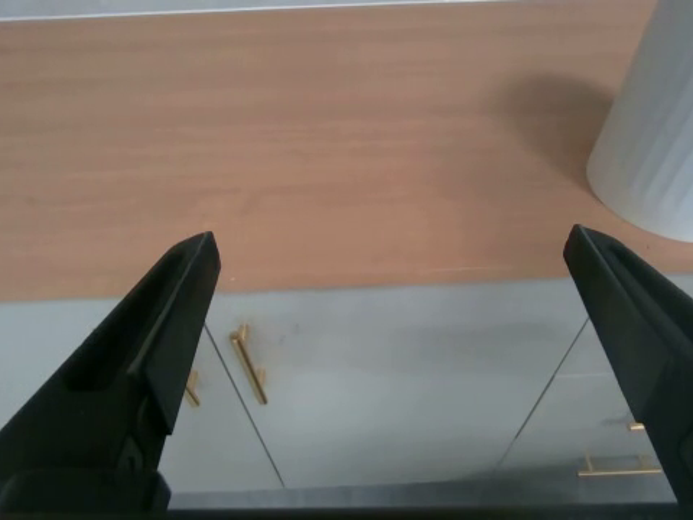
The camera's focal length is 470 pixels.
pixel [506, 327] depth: 49.3 centimeters.
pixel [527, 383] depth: 61.6 centimeters.
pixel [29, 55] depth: 69.6 centimeters.
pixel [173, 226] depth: 44.2 centimeters.
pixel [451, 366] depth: 56.1 centimeters.
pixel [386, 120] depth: 56.0 centimeters.
